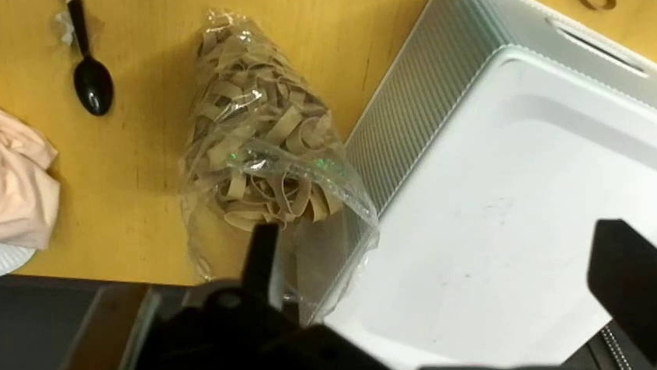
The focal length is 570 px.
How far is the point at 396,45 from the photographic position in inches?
21.91

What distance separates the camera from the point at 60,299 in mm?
755

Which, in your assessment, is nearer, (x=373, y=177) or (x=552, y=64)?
(x=552, y=64)

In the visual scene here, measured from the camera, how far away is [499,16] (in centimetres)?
44.0

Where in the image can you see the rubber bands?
[267, 120]

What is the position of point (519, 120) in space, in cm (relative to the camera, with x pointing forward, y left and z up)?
(42.8, -14.4, 4.8)

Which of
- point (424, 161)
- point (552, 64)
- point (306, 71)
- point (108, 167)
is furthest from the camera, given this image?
point (108, 167)

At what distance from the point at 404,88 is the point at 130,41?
266 millimetres

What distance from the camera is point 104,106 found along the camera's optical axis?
57.6 cm

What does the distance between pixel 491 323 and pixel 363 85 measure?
0.273 m

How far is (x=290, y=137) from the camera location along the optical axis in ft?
1.394

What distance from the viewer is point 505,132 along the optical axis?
433 mm

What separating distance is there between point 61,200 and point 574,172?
54.9 cm

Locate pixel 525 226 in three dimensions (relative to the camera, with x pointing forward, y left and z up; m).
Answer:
(0.495, -0.172, -0.036)

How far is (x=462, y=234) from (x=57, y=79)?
0.423m

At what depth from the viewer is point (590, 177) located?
0.468 metres

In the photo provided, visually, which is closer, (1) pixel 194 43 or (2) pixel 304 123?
(2) pixel 304 123

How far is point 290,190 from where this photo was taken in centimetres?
45.8
